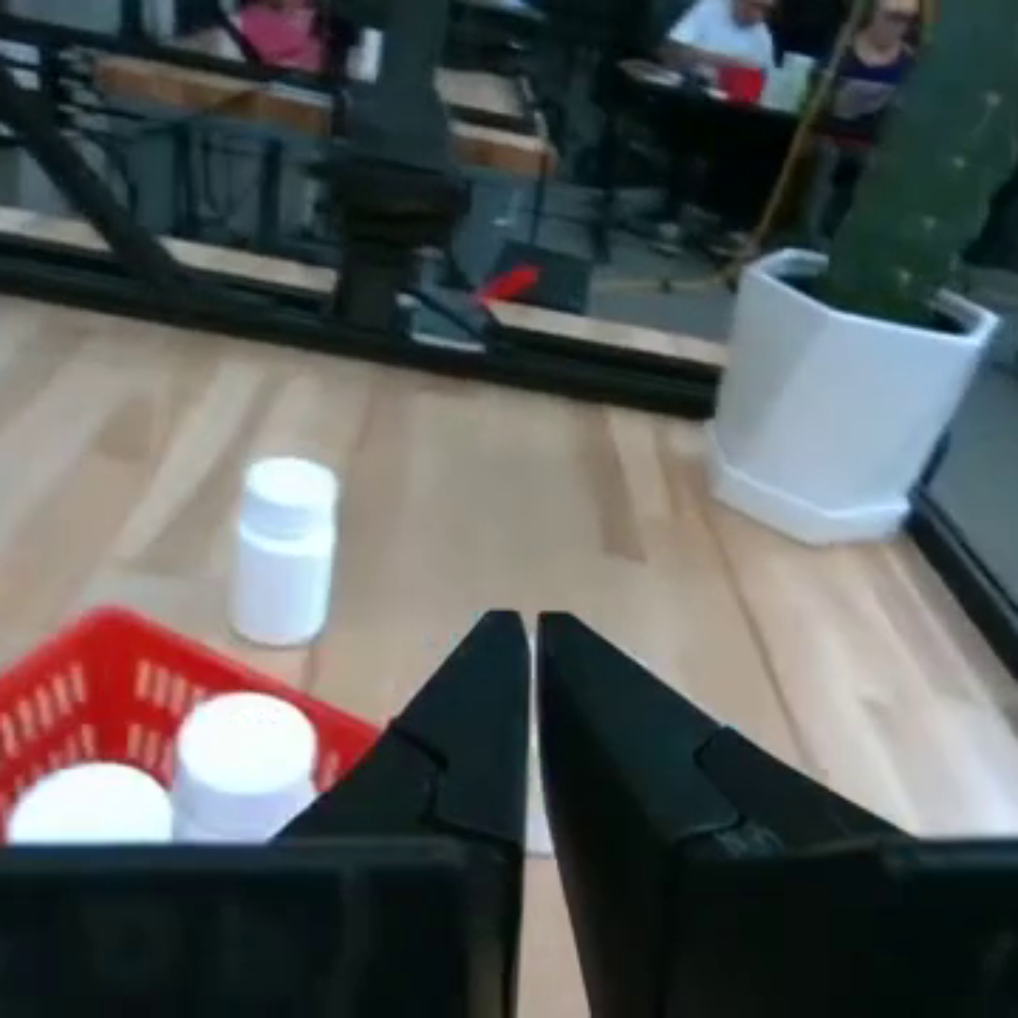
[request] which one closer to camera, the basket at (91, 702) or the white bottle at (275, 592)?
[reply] basket
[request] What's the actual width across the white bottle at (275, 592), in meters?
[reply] 0.038
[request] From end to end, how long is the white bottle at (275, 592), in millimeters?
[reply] 79
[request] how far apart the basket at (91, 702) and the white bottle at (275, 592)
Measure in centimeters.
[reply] 8.9
